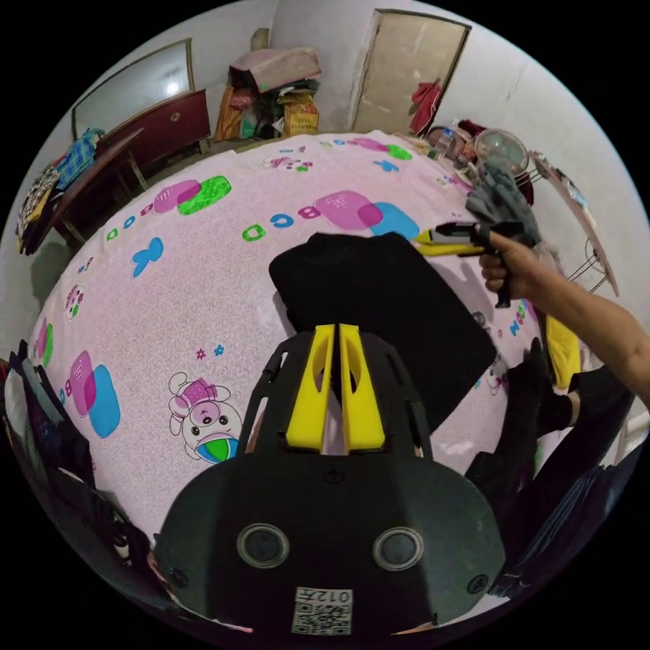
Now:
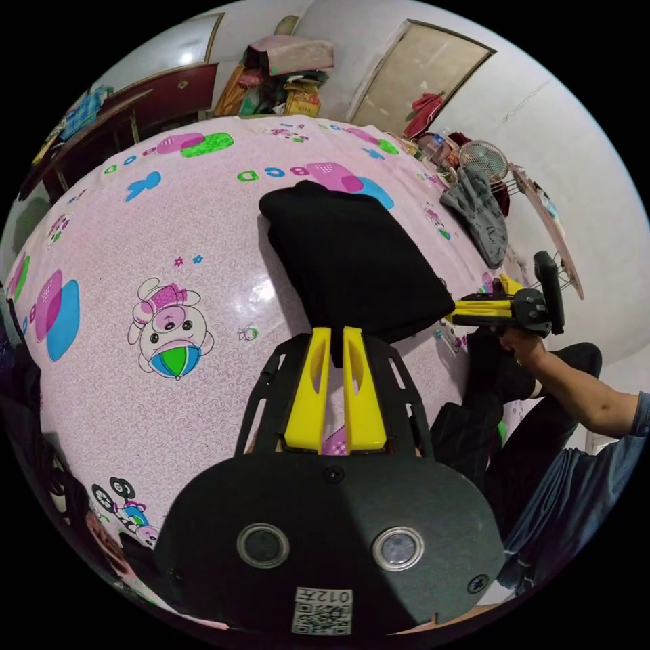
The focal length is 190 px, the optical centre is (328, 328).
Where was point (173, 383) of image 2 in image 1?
hidden
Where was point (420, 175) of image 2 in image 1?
[440, 179]
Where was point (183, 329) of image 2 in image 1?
[220, 423]
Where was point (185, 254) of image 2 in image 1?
[205, 345]
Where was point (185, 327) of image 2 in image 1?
[221, 421]
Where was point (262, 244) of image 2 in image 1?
[282, 324]
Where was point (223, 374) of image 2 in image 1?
hidden
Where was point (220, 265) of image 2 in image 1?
[243, 355]
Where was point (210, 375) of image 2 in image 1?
hidden
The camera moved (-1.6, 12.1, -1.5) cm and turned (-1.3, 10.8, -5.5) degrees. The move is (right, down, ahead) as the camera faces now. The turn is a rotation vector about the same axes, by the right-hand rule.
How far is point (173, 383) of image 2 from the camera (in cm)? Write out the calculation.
Same point in image 1: hidden, so can't triangulate
Depth by eye ≈ 20.4 cm
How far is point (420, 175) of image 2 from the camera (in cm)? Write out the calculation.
Same point in image 1: (440, 179)
Lens distortion: too large to triangulate
Depth by eye ≈ 67.1 cm
